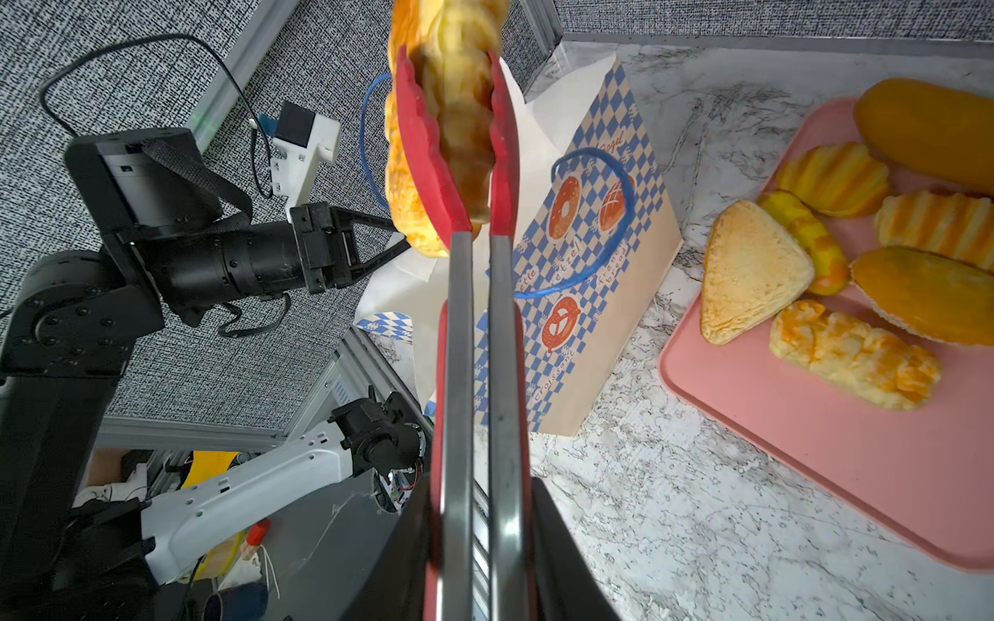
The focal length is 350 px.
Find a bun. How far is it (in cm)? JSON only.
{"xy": [757, 266], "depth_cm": 36.0}
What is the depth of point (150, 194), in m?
0.228
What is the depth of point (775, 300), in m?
0.347
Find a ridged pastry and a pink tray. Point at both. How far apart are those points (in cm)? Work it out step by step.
Ridged pastry: at (854, 354), depth ≈ 30.5 cm
Pink tray: at (813, 419), depth ≈ 33.7 cm
Offset across the image ≈ 6.4 cm
Depth offset = 33.7 − 30.5 = 3.2 cm
Total distance = √(offset across the image² + depth offset²) = √(6.4² + 3.2²) = 7.2 cm
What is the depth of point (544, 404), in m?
0.369
